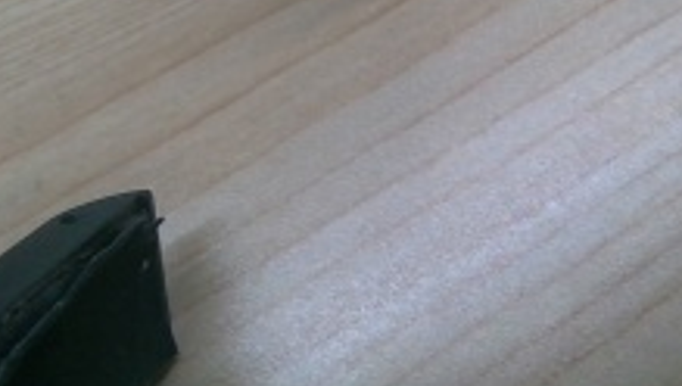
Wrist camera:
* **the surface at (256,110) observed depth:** 0.11 m
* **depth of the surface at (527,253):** 0.10 m
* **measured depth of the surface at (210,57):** 0.12 m
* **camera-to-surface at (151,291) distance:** 0.08 m
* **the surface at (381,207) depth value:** 0.10 m
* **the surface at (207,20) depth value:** 0.12 m
